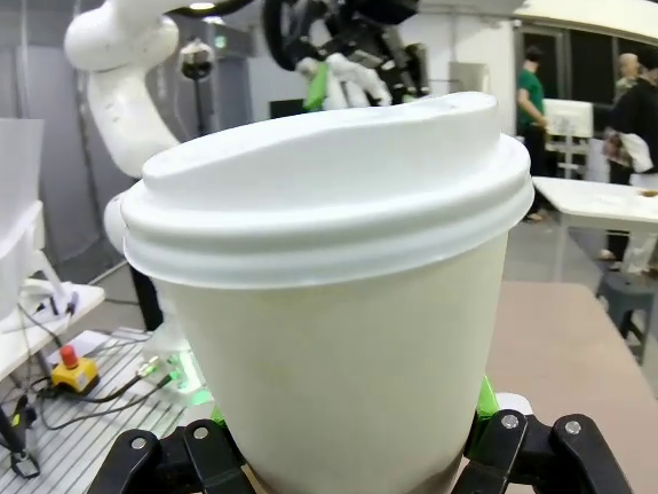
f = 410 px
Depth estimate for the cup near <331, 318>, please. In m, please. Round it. It's 0.06 m away.
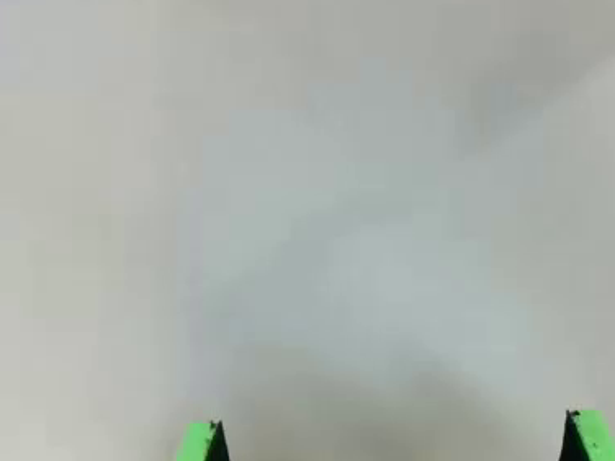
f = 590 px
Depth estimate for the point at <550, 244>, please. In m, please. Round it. It's 0.26 m away.
